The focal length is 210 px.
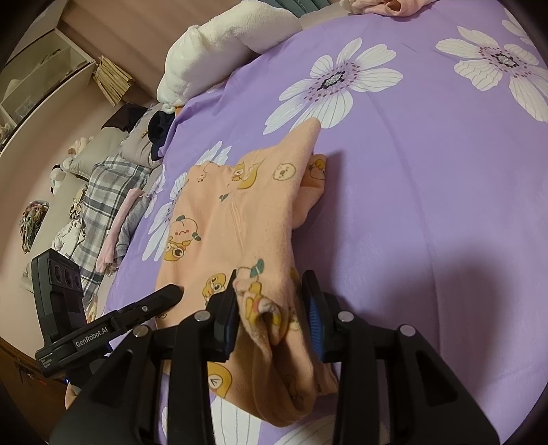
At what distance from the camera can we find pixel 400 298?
0.297 ft

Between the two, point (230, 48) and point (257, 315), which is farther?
point (230, 48)

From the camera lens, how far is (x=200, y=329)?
0.070 meters

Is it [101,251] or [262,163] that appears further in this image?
[101,251]

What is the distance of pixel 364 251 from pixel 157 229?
0.399 m

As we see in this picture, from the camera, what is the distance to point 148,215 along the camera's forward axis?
511 millimetres

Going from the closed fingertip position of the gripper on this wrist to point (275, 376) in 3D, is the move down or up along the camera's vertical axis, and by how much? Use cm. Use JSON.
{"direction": "down", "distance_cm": 3.5}

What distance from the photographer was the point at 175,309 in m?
0.157

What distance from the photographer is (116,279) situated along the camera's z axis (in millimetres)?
454

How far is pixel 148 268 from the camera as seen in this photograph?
31.8cm

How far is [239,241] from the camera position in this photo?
14.0cm

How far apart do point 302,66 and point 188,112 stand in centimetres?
36.3

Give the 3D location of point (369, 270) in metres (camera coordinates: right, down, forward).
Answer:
(0.054, 0.026, 0.110)

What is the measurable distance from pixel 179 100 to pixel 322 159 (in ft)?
1.959

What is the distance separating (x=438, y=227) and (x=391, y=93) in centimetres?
16.7

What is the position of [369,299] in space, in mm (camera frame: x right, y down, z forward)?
(51, 41, 101)

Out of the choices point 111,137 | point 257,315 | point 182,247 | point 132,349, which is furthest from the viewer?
point 111,137

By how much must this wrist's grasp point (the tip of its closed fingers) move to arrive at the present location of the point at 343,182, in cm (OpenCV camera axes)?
(5.3, -6.9, 2.7)

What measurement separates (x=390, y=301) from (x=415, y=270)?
22mm

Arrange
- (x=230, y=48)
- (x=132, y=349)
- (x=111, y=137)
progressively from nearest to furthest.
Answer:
(x=132, y=349)
(x=230, y=48)
(x=111, y=137)

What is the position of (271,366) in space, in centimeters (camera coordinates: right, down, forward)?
(-0.1, 6.6, 8.2)

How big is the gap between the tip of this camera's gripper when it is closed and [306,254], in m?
0.029

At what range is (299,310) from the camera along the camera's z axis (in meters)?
0.096

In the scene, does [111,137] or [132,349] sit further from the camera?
[111,137]

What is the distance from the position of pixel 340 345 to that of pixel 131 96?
196.7cm

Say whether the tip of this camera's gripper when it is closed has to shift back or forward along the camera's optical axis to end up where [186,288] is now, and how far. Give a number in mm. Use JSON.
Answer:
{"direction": "forward", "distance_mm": 36}

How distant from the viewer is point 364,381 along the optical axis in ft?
0.146
